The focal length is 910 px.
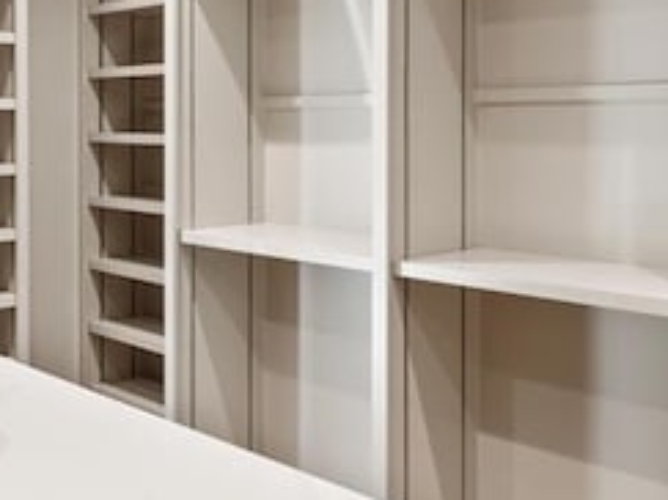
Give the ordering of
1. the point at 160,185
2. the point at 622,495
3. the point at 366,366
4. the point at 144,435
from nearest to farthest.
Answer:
the point at 144,435, the point at 622,495, the point at 366,366, the point at 160,185

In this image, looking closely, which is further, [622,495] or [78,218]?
[78,218]

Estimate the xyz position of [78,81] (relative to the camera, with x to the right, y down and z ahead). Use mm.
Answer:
(-953, -647, 3545)

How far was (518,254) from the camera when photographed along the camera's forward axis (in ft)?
7.71

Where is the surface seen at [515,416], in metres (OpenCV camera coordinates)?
(0.49, 0.44, 2.46)

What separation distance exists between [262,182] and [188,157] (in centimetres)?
28

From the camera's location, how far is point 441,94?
233 centimetres

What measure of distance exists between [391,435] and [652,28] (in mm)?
1174

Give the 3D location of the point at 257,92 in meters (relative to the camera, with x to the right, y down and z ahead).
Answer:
(-0.25, -0.53, 3.06)

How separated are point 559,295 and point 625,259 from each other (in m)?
0.33

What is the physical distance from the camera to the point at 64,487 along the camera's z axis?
1.33 meters

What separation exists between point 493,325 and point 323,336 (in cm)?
69

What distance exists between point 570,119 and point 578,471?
884 mm

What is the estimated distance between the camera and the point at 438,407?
95.5 inches

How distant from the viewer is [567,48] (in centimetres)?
220

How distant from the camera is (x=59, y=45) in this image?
11.4 feet

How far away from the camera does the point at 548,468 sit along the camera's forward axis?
7.86ft

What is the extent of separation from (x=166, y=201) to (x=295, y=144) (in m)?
0.44

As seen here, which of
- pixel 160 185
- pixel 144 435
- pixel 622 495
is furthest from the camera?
pixel 160 185

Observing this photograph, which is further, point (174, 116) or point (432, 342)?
point (174, 116)

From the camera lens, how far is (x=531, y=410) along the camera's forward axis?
241cm

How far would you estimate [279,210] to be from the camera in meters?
3.07

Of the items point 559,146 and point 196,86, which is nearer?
point 559,146
